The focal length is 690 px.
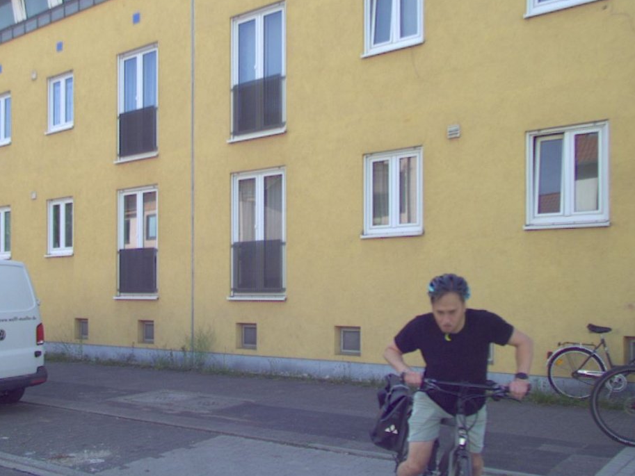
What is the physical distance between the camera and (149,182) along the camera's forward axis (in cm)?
1359

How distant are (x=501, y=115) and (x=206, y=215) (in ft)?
17.4

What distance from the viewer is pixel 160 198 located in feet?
44.0

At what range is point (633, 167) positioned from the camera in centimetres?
942

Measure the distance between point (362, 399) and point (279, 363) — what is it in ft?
9.20

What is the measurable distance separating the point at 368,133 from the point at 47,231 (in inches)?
321

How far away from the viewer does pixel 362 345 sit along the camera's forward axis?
1118 cm

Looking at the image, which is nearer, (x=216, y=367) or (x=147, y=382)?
(x=147, y=382)

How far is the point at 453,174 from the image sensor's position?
34.5 feet

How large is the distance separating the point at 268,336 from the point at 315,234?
1906 millimetres

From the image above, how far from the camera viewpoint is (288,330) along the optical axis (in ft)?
38.6

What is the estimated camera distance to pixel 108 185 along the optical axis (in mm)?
14207

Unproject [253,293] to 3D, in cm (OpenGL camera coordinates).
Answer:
(-113, -95, -1226)

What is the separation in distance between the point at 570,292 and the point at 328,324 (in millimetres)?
3526

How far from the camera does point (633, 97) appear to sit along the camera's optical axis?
9.48 m

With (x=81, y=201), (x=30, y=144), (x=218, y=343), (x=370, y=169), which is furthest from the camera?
(x=30, y=144)

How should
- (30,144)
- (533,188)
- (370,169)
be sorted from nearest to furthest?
1. (533,188)
2. (370,169)
3. (30,144)

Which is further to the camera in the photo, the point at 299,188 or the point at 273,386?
the point at 299,188

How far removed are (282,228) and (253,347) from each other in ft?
6.98

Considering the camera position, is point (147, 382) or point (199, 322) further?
point (199, 322)

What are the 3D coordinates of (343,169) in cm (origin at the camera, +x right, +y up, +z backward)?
(38, 106, -1140)

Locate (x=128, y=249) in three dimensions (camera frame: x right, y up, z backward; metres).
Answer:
(-3.95, -0.21, -14.19)

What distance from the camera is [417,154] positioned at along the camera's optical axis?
10.9 meters
